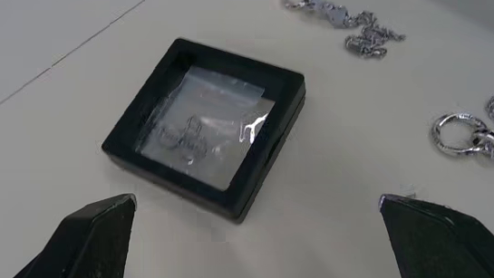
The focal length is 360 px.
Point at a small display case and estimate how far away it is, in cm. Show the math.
Location: (204, 129)
Edges: (170, 189), (238, 55)
Size in pixels = √((238 - 170)² + (189 - 55)²) = 150 px
Physical size ≈ 7.0 cm
Distance from the camera = focal length · physical size / size in pixels = 360 · 7.0 / 150 = 16.8 cm
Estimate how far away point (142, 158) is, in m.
0.156
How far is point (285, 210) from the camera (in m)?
0.150
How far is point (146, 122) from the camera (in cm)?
17.1
